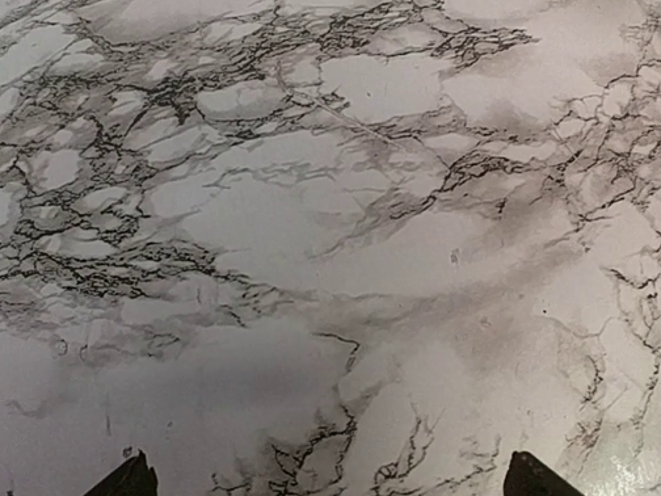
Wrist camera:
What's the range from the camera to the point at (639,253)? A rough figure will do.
17 centimetres
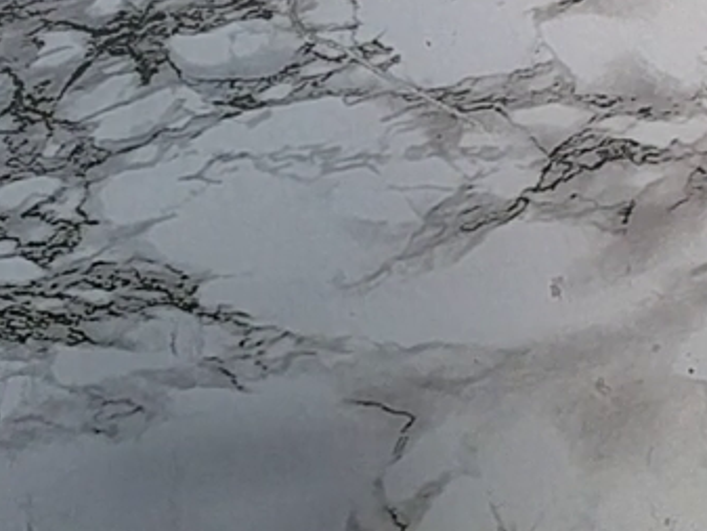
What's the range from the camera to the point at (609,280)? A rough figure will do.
18 centimetres
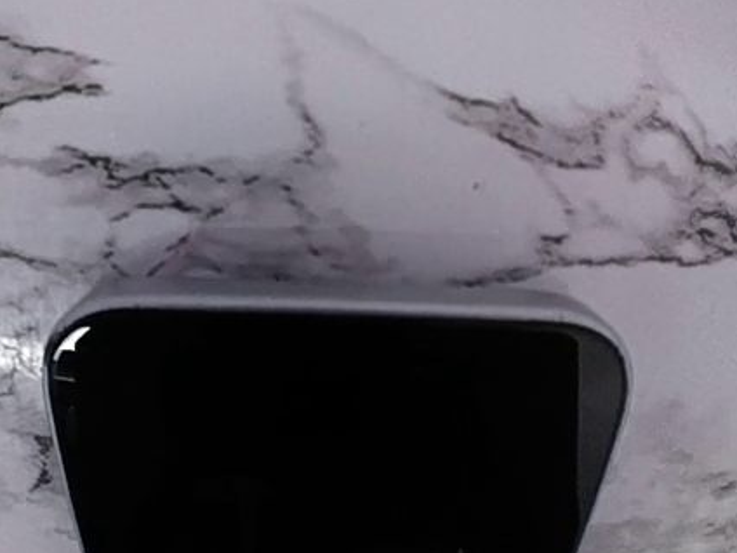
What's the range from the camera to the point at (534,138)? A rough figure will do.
7 centimetres
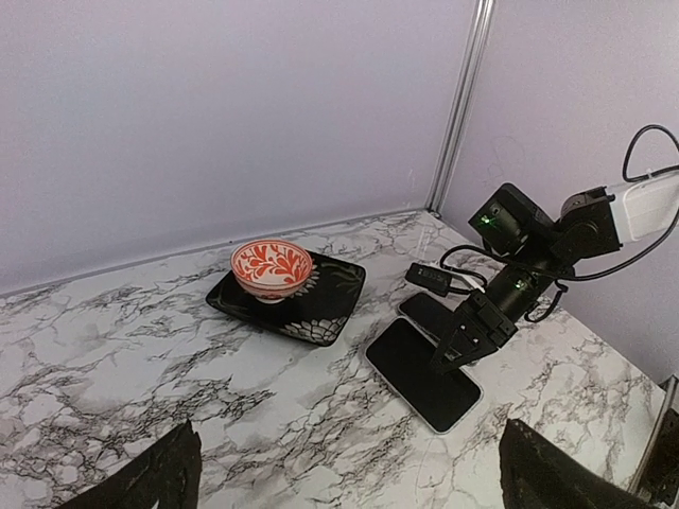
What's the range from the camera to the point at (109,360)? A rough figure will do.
37 centimetres
